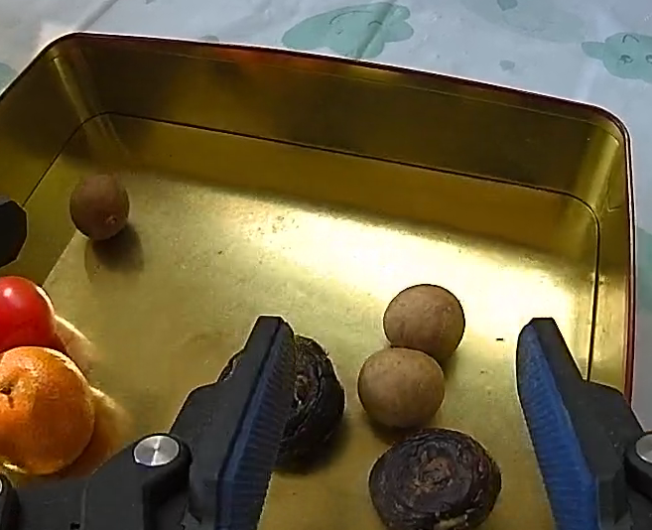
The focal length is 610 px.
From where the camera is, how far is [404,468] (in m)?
0.16

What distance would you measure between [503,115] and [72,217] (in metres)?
0.17

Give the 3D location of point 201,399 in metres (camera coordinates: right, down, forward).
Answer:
(-0.021, 0.022, 0.098)

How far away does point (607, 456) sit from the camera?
0.07m

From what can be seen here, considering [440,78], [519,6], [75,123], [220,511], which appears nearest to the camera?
[220,511]

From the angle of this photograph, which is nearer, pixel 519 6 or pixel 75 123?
pixel 75 123

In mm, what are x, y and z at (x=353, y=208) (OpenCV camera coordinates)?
(11, -22, 235)

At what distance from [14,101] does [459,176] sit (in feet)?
0.62

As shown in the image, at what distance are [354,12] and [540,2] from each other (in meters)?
0.10

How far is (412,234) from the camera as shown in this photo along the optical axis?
0.741ft

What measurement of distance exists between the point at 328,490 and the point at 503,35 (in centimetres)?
23.6

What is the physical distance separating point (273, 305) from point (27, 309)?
0.09m

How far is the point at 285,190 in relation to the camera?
24.4cm

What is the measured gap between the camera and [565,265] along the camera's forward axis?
0.21 m

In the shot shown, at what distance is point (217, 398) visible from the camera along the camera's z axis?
97 mm

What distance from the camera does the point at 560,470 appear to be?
0.08 meters

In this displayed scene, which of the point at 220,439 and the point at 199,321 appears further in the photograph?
the point at 199,321

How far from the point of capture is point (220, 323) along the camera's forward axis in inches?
8.45

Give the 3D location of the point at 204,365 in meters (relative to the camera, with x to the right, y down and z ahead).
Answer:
(-0.042, 0.035, 0.206)

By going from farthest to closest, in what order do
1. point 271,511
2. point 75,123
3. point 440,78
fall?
1. point 75,123
2. point 440,78
3. point 271,511

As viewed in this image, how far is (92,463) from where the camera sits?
188 millimetres

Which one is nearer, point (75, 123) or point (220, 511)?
point (220, 511)

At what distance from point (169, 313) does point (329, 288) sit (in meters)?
0.06
